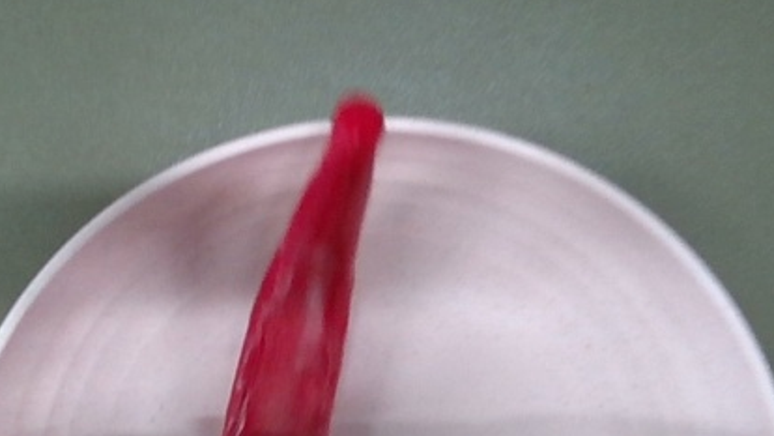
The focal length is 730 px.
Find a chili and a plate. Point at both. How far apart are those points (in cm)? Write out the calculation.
Chili: at (305, 326), depth ≈ 16.8 cm
Plate: at (567, 326), depth ≈ 18.0 cm
Difference across the image ≈ 6.5 cm
Depth difference = 18.0 − 16.8 = 1.2 cm
Distance = √(difference across the image² + depth difference²) = √(6.5² + 1.2²) = 6.6 cm
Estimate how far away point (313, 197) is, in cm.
16.8
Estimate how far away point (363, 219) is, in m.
0.174
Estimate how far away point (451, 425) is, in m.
0.184
